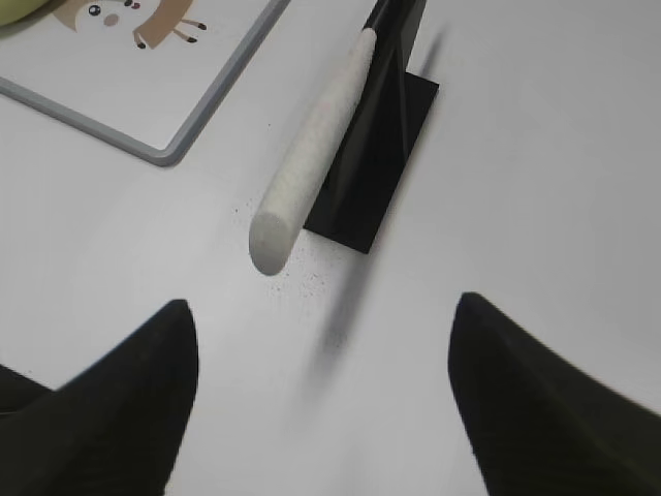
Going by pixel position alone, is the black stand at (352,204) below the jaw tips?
no

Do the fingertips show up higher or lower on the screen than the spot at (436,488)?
higher

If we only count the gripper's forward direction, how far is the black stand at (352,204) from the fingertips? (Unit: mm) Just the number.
240

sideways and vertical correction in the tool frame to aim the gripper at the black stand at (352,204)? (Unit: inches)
right 0.9, then down 2.4

